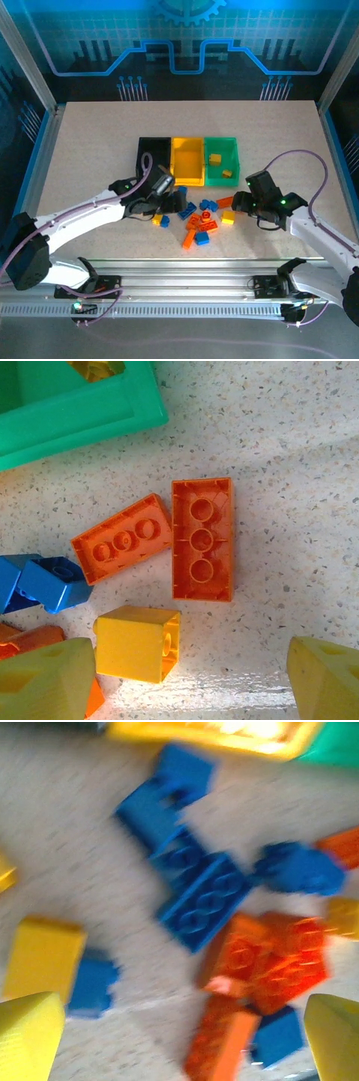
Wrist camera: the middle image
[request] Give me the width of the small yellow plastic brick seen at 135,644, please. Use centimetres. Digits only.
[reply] 4.9
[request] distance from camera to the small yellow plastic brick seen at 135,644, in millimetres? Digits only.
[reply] 153
